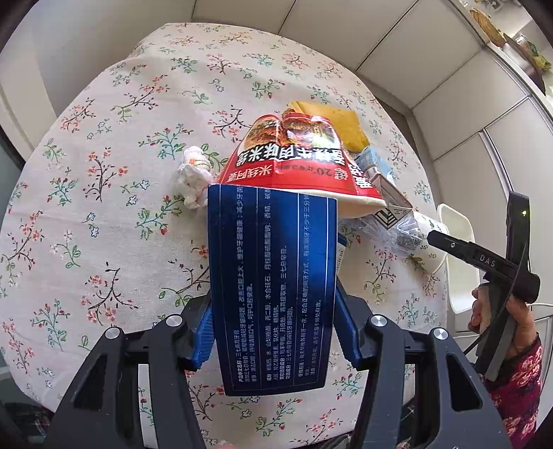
Prompt: Give the depth of point x=347, y=233 relative to the camera. Roughly is fine. Spell it out.
Response: twenty-three centimetres

Prompt: Q: distance between point x=347, y=233 and point x=249, y=225? Roughly is fine. Spell it out.
Response: seventeen centimetres

Prompt: What's the 3D distance point x=274, y=153 to point x=276, y=348? Roughly is fine. Spell it out.
Response: twelve centimetres

Prompt: Camera distance of point x=124, y=162? Roughly is fine. Spell it out.
Response: seventeen centimetres

Prompt: Estimate the camera's range to point x=195, y=322. Roughly is fine. Spell it out.
Response: eight centimetres

Prompt: How far from point x=195, y=322 is point x=183, y=93? Roughly is fine. Spell it out.
Response: twenty-five centimetres

Prompt: Identify the one closer to the camera: point x=249, y=225 or point x=274, y=153.
Response: point x=249, y=225

Prompt: How far back from the lens is point x=276, y=348? Roughly is fine. Spell it out.
Response: nine centimetres

